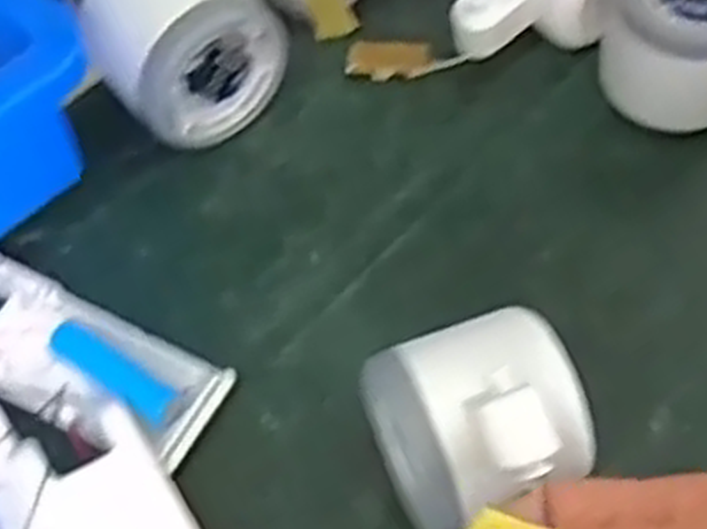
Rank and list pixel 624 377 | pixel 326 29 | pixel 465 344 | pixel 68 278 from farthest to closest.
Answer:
1. pixel 326 29
2. pixel 68 278
3. pixel 624 377
4. pixel 465 344

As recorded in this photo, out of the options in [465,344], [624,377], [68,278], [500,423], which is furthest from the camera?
[68,278]

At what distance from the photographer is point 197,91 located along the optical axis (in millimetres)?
405

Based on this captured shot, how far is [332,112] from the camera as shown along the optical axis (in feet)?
1.415

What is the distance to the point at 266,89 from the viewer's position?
1.388ft

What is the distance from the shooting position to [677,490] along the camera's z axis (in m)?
0.260

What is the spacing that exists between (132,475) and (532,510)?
0.134 metres

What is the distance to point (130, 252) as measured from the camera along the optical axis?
0.404 m

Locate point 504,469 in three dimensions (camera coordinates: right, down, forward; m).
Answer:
(0.039, 0.053, 0.280)

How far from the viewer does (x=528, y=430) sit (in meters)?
0.280

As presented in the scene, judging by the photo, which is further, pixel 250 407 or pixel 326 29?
pixel 326 29

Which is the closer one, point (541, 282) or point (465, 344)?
point (465, 344)

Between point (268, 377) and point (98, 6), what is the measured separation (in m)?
0.148

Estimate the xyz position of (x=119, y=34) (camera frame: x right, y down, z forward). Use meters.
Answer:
(-0.082, -0.080, 0.396)

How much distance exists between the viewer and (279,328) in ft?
1.257

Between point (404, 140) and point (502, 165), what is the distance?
1.56 inches

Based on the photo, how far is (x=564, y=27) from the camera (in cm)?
41.6

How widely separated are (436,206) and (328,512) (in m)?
0.121

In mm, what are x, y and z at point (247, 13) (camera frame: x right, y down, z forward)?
(-37, -88, 397)

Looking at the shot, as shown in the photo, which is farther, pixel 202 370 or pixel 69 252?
pixel 69 252

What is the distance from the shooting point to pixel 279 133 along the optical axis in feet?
1.405

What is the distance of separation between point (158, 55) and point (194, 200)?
0.055 m

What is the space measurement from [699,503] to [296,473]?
144mm
